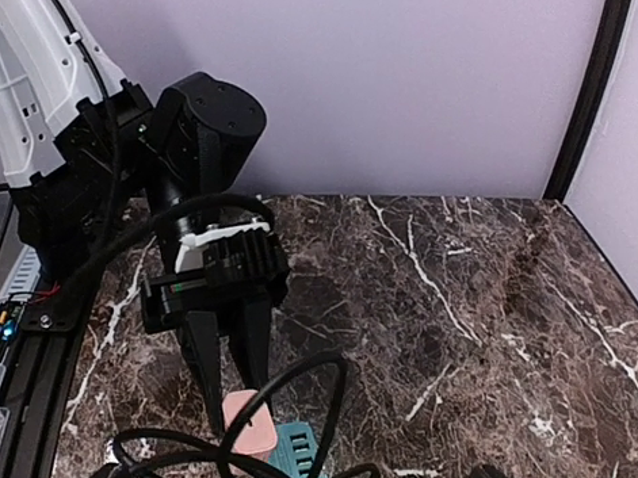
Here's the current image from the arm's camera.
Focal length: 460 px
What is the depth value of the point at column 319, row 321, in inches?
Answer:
Looks like 19.2in.
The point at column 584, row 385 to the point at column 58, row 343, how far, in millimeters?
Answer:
Around 570mm, point to point.
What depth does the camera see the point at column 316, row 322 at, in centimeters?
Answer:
48.8cm.
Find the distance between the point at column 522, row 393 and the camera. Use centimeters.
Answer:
Approximately 42.9cm.
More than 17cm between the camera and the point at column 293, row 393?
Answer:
yes
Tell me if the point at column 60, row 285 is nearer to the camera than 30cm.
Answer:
no
